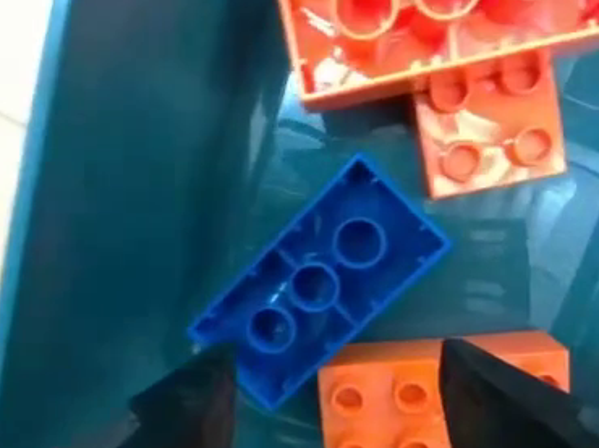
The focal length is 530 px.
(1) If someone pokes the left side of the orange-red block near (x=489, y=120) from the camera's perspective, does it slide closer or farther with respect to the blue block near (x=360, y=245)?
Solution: farther
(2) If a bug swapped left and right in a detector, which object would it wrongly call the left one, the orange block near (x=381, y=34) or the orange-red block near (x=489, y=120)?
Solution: the orange-red block
